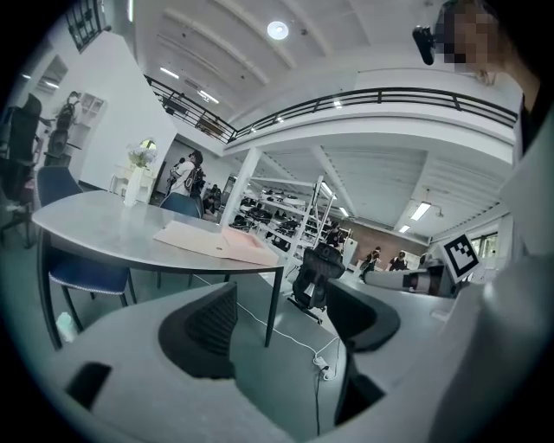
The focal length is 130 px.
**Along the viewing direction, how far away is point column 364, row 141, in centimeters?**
150

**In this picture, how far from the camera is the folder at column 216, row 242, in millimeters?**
608

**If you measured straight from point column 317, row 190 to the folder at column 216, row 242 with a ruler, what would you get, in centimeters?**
146

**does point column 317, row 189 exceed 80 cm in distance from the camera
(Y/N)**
Y

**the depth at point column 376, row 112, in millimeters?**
1171

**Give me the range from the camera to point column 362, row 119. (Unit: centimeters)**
137

